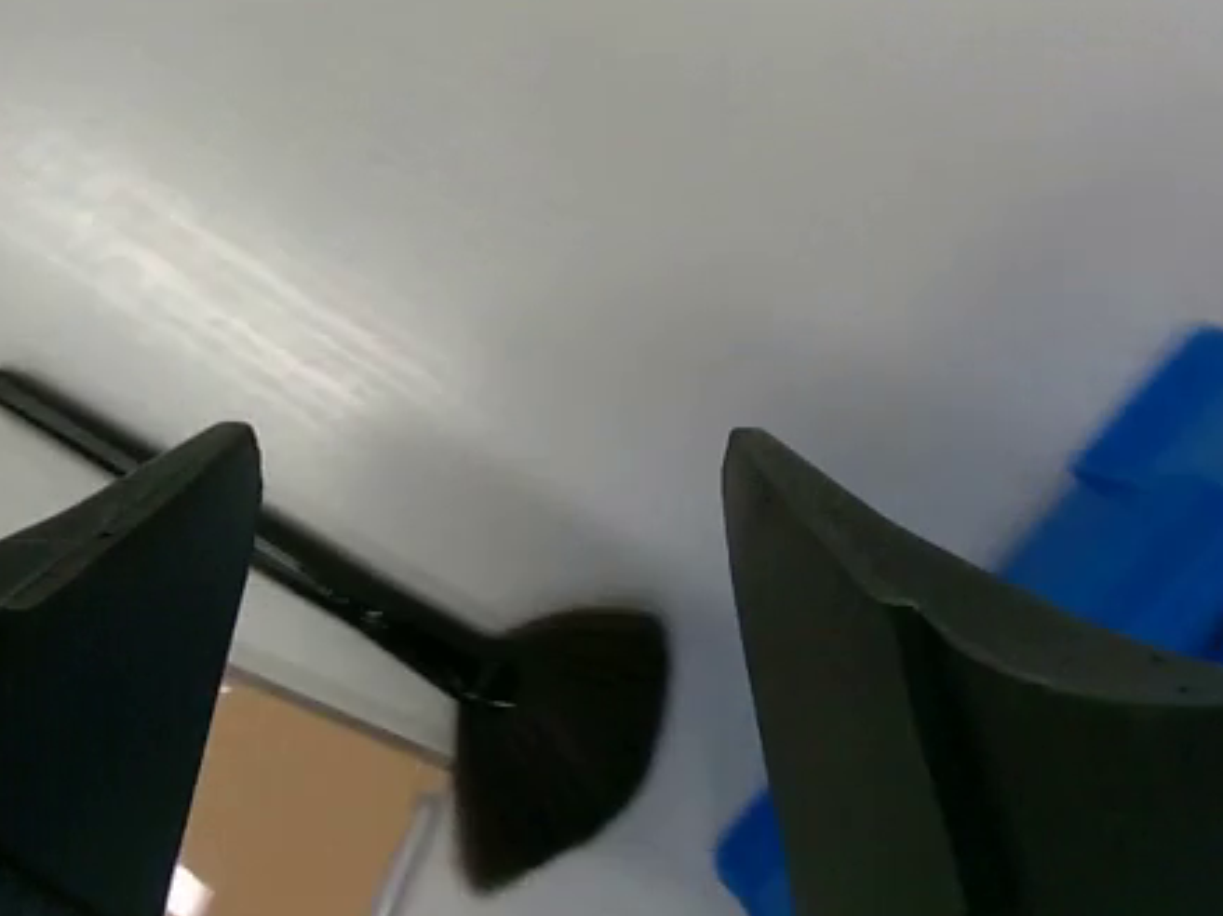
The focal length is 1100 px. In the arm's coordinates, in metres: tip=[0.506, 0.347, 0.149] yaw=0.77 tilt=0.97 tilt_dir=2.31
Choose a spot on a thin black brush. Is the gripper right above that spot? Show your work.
Thin black brush: pixel (557, 693)
Spot straight below the gripper: (491, 436)
Gap right in the image ~ 0.016 m
Gap up in the image ~ -0.061 m
Image right, in the arm's axes = (cos(yaw), sin(yaw)) = (cos(0.77), sin(0.77)) = (0.718, 0.696)
Image up, in the arm's axes = (-sin(yaw), cos(yaw)) = (-0.696, 0.718)
Move = gap right * image right + gap up * image up = 0.016 * (0.718, 0.696) + (-0.061) * (-0.696, 0.718) = (0.054, -0.033) m
Target = tip + move = (0.506, 0.347) + (0.054, -0.033) = (0.560, 0.314) m
Length of the move = sqrt(0.054**2 + (-0.033)**2) = 0.063 m
Lined up (within 0.02 m)? 0.063 >= 0.02, so no
